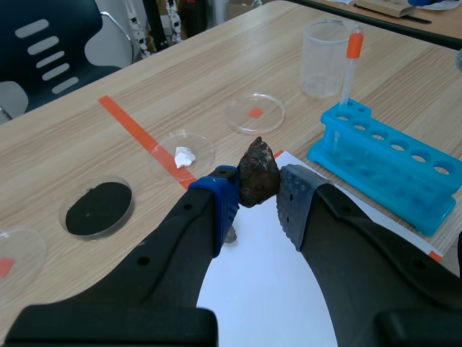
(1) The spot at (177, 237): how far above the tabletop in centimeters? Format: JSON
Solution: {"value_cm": 20.3}
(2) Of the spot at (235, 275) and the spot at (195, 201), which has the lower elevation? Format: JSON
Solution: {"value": "spot at (235, 275)"}
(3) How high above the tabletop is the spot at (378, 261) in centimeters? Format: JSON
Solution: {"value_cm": 20.1}
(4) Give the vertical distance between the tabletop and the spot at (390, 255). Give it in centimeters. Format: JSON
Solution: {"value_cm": 20.5}
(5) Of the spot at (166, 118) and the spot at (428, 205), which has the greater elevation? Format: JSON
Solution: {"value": "spot at (428, 205)"}
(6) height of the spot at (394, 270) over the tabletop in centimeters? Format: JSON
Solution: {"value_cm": 20.5}
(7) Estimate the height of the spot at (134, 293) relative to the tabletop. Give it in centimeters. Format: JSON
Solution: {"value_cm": 21.3}
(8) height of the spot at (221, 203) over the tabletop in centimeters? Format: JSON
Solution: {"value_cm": 18.1}
